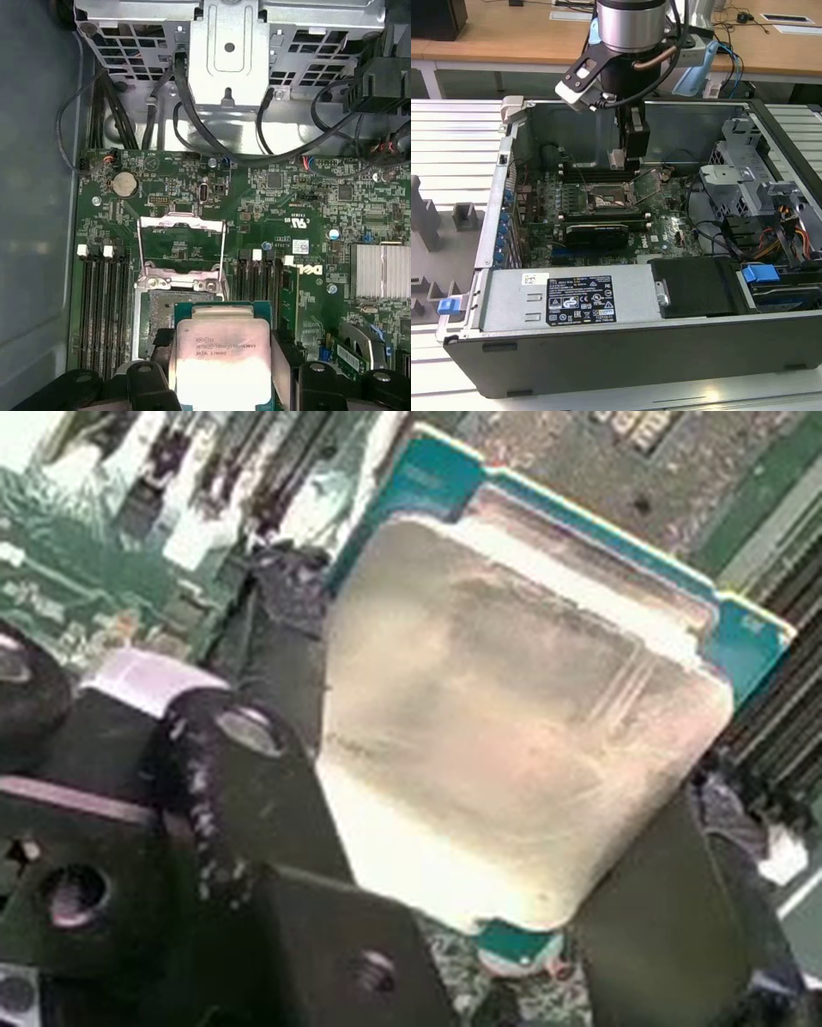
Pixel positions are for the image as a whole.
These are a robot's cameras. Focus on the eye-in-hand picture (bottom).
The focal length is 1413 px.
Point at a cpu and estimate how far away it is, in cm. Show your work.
Location: (525, 688)
Endpoints: (326, 613), (660, 799)
Size in pixels = sqrt((660 - 326)^2 + (799 - 613)^2) = 382 px
Real size: about 4.1 cm
Depth = focal length * real size / size in pixels = 1413 * 4.1 / 382 = 15.2 cm
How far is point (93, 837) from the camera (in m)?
0.10
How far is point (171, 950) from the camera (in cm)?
9.9
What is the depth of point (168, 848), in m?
0.10
